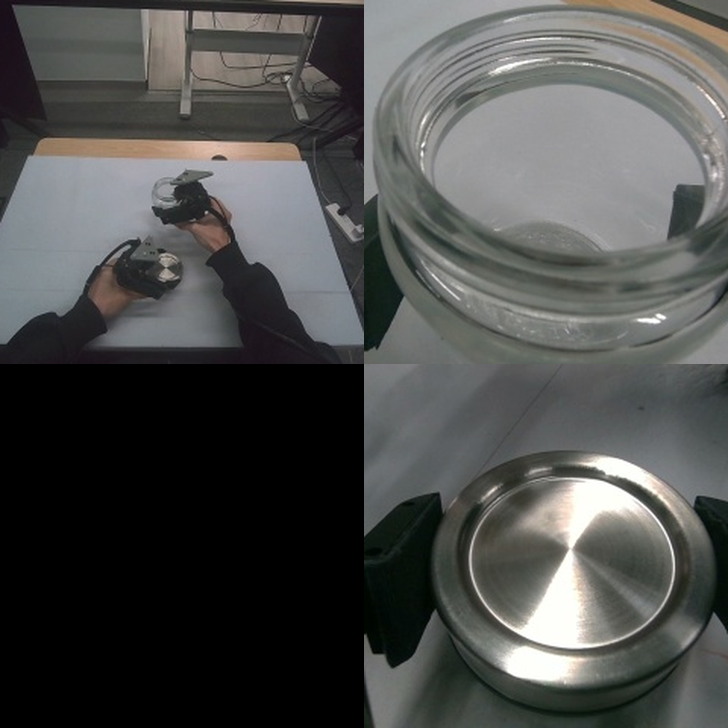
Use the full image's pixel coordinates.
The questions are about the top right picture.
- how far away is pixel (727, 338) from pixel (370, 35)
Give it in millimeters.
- about 309 millimetres
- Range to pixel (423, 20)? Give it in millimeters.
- about 277 millimetres
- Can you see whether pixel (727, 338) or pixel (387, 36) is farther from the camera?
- pixel (387, 36)
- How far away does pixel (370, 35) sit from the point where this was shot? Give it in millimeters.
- about 261 millimetres
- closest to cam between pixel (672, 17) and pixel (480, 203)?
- pixel (480, 203)
